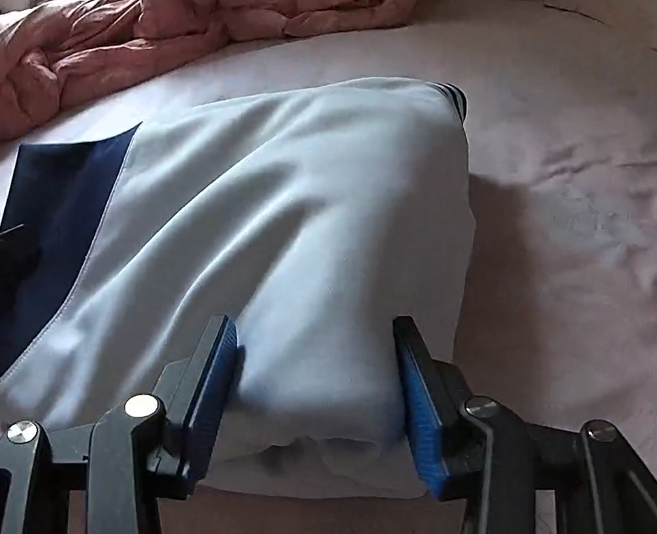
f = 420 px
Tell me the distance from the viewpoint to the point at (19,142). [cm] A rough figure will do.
60 cm
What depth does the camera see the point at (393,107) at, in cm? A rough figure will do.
19 cm
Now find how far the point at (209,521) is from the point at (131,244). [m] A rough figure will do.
0.13 m
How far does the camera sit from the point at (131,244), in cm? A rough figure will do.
18 cm
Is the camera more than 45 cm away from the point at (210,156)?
no
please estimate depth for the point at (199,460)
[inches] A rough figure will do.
3 in
